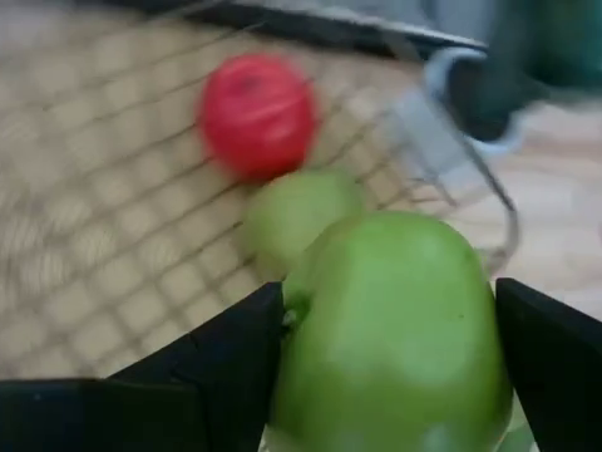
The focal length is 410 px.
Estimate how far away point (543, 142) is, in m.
0.462
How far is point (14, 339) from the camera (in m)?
0.225
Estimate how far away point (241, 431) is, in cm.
7.6
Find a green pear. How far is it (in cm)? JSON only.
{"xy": [389, 333], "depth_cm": 8.7}
